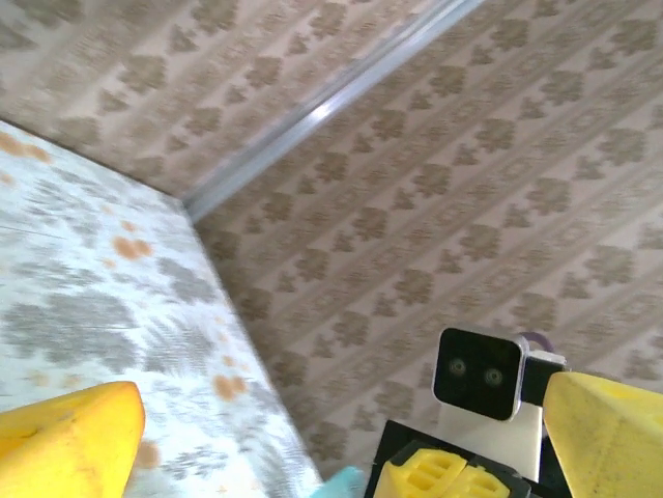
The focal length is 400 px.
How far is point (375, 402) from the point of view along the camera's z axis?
68.6 cm

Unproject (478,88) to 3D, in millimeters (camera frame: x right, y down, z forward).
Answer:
(262, -295, 736)

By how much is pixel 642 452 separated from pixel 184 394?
19.78 inches

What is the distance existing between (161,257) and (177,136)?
0.725 ft

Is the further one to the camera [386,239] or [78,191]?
[386,239]

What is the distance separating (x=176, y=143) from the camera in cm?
71.4

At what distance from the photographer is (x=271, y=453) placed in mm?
568

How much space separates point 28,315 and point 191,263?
1.102 ft

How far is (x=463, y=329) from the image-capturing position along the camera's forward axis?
21.2cm

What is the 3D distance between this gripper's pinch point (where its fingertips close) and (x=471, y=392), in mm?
137

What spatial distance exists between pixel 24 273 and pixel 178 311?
0.709 ft

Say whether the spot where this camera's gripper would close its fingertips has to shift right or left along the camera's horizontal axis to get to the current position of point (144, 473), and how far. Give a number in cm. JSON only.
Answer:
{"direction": "left", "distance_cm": 18.1}

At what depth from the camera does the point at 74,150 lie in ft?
2.004

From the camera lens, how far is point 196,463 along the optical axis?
0.437 metres

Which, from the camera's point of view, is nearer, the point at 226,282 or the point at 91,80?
the point at 91,80

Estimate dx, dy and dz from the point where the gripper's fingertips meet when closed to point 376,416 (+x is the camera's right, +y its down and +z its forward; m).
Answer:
(0.068, 0.248, 0.587)

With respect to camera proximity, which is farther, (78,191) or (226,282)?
(226,282)

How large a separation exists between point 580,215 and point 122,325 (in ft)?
2.253

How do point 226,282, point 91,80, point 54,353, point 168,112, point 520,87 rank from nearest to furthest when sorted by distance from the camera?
point 54,353
point 91,80
point 168,112
point 520,87
point 226,282

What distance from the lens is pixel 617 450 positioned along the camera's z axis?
7.0 cm

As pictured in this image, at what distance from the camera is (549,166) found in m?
0.677

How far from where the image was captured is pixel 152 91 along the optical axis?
0.602 m

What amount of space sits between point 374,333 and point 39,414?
0.657 meters

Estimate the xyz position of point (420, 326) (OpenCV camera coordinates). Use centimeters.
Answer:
(14.5, 13.1, 69.0)

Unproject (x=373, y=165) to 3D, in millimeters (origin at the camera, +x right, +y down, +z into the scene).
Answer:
(73, -160, 770)

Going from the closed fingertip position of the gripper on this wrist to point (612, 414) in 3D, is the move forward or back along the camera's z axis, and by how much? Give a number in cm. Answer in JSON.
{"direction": "back", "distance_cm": 2.2}

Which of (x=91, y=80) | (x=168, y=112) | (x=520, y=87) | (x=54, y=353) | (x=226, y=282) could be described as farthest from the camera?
(x=226, y=282)
